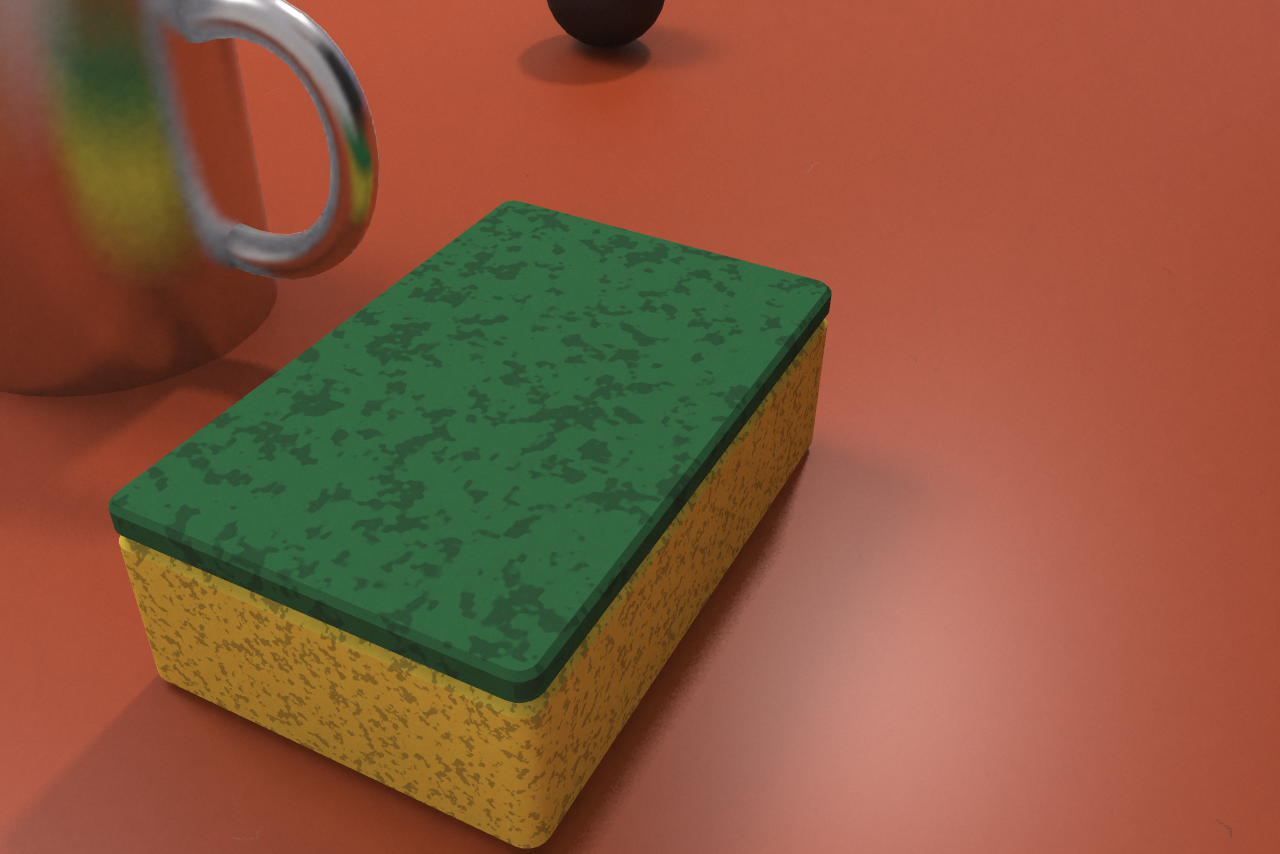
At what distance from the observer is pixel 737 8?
0.483 m

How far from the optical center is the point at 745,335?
0.226m

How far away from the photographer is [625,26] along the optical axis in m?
0.427

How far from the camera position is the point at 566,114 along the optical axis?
39.8 centimetres

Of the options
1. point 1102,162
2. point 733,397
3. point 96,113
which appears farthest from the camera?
point 1102,162

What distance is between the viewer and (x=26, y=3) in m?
0.224

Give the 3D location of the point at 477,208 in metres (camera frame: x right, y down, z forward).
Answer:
(-0.045, -0.060, 0.346)

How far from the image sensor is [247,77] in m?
0.417

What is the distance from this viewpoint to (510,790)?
175 mm

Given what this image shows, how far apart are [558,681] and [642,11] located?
0.310 m

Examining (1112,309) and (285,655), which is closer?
(285,655)

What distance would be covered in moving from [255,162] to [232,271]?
0.089 ft

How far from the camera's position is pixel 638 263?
0.806 feet

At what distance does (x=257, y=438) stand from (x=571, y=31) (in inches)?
10.83

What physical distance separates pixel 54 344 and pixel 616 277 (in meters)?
0.121

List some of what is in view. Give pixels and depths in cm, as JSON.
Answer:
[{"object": "sponge", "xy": [481, 508], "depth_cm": 18.6}]

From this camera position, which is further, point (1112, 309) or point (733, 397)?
point (1112, 309)

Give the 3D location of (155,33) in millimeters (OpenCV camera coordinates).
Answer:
(-93, -76, 241)
